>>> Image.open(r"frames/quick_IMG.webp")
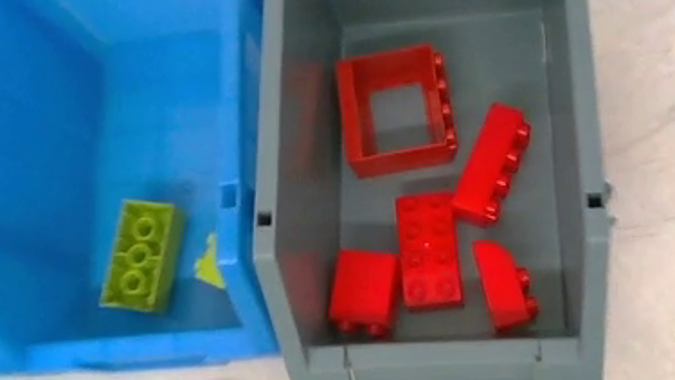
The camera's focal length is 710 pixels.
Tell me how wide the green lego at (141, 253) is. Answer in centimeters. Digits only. 3.8
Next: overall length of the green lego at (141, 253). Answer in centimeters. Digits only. 6.6
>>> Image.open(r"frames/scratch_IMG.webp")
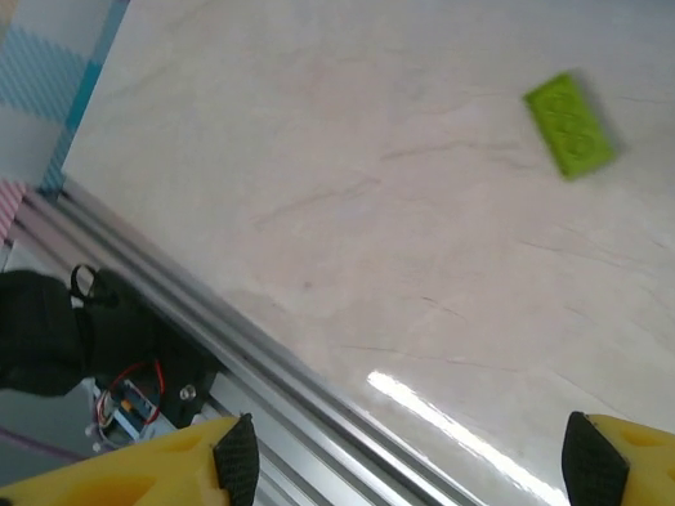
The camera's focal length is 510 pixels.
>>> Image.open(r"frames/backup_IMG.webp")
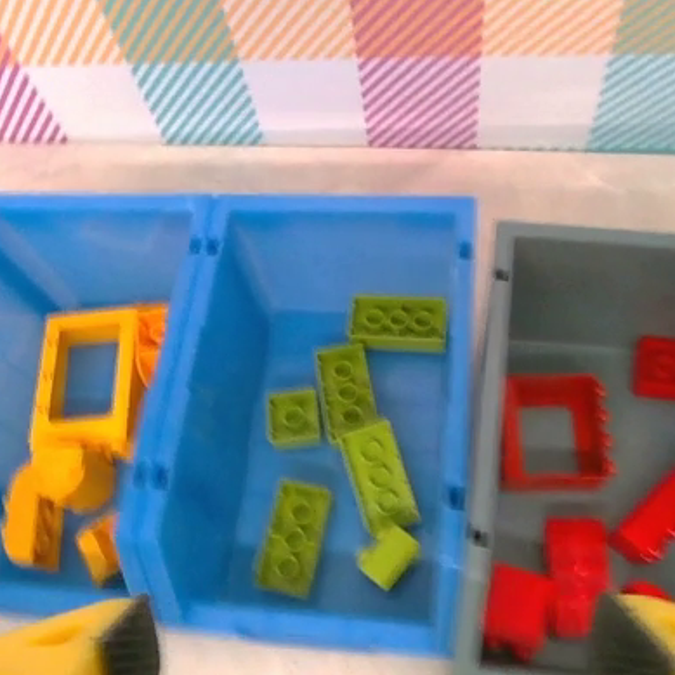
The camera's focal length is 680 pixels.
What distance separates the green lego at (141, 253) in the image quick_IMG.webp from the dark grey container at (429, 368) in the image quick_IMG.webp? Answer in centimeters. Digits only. 19.5
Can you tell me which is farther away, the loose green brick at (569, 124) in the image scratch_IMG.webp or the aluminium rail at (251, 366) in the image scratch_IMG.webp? aluminium rail
